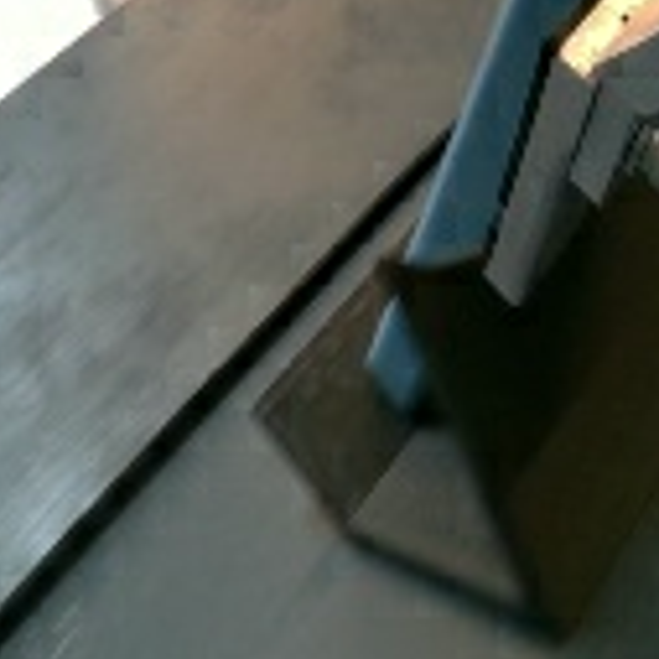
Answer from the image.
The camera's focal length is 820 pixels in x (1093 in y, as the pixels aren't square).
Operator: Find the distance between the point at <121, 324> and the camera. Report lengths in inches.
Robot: 15.5 in
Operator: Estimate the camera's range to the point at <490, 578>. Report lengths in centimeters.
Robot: 19.7 cm
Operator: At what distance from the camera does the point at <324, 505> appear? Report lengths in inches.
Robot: 9.8 in
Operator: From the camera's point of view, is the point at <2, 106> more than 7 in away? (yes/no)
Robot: Yes
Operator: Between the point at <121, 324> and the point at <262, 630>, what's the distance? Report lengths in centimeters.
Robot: 18.1 cm
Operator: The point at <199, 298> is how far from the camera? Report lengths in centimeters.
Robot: 40.1 cm
